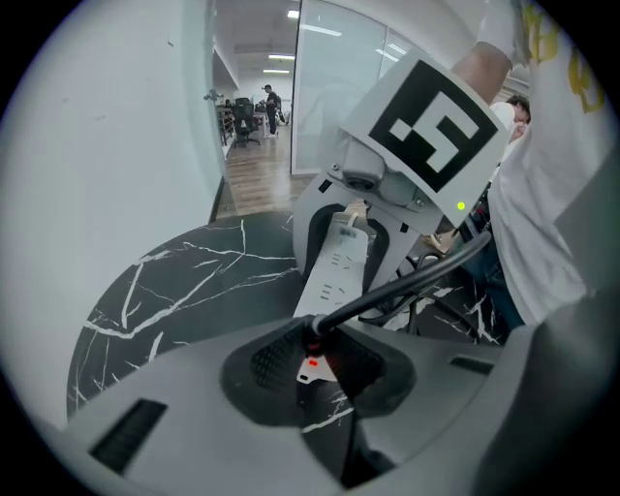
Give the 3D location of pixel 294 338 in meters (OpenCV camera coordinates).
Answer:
(-0.011, 0.062, 0.091)

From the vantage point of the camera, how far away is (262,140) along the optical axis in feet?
10.840

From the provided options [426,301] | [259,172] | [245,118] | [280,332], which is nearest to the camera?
[280,332]

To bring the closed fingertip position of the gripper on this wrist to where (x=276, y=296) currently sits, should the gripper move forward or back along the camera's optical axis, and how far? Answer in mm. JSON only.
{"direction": "forward", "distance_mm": 46}

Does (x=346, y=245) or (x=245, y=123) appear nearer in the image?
(x=346, y=245)

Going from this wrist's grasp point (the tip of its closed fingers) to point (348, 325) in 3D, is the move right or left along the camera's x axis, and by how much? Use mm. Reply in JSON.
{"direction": "right", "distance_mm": 19}

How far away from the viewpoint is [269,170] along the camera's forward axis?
2095mm

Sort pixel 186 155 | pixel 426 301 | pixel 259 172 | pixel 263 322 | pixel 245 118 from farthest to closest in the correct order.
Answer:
pixel 245 118 > pixel 259 172 > pixel 186 155 > pixel 426 301 > pixel 263 322

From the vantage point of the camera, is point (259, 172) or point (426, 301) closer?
point (426, 301)

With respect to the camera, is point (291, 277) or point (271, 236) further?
point (271, 236)

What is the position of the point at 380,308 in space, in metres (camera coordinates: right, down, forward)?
(0.079, 0.068, 0.149)

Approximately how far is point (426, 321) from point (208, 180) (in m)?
1.708

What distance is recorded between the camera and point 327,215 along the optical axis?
143 mm

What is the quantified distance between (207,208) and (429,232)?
149.6 centimetres

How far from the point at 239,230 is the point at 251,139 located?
406.2 centimetres

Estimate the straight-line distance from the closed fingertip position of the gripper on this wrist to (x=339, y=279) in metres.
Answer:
0.044

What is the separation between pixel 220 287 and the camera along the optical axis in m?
0.154

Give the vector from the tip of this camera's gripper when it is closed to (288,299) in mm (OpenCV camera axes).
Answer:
(-32, 3, 45)

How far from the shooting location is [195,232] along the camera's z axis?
204mm

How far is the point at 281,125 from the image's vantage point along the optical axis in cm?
323.9

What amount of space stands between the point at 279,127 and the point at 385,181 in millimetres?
4735

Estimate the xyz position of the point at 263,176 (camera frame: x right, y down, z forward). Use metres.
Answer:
(-0.674, -1.054, 1.956)

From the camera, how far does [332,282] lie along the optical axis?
139 mm

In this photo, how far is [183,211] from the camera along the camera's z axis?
71.1 centimetres

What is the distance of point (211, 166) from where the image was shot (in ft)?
4.082

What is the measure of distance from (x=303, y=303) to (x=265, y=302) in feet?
0.169

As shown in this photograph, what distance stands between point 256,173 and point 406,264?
235.4cm
